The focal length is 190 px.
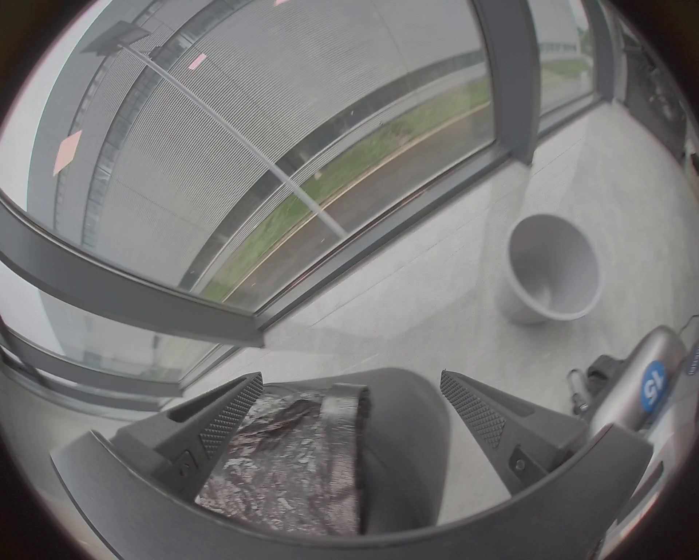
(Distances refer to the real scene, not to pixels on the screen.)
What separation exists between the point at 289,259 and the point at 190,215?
359 mm

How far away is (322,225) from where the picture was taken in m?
0.64

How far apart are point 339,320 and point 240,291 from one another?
1.336ft

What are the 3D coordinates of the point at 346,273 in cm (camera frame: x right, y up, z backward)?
(-1.4, 2.3, -72.1)

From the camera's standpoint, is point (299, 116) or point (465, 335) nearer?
point (299, 116)

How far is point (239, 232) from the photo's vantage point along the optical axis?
0.51 meters

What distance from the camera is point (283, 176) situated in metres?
0.45

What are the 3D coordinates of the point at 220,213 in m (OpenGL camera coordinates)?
(-0.356, 0.181, -0.439)

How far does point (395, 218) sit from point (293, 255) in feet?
1.30

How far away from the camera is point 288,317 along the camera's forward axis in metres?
0.77

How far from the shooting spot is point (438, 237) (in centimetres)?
60.4

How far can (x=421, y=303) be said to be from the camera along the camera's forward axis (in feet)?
1.86

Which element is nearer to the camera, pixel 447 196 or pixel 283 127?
pixel 283 127

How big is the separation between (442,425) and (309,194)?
30.31 inches

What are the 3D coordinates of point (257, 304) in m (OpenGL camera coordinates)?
(-0.405, -0.109, -0.777)

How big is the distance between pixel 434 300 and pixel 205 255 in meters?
0.73

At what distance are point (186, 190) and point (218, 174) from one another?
93 millimetres

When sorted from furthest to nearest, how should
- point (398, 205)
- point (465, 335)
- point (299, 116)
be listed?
point (398, 205), point (465, 335), point (299, 116)

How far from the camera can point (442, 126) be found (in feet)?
1.64

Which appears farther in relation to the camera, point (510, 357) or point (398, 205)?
point (398, 205)

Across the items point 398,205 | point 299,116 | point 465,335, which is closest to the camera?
point 299,116

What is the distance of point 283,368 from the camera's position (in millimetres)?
698

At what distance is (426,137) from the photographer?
0.52 meters
